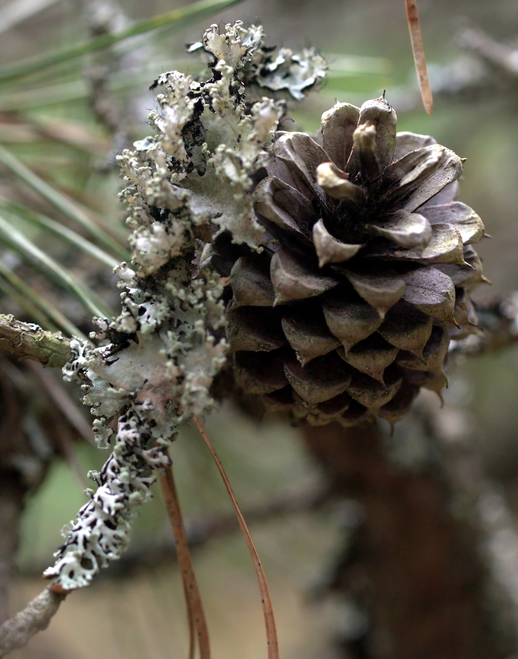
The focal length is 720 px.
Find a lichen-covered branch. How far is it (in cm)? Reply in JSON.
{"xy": [171, 283], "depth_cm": 12.6}
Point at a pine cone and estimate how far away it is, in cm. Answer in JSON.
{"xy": [350, 271], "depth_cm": 12.8}
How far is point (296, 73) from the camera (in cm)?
15.2
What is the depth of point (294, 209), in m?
0.132
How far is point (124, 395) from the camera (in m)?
0.124
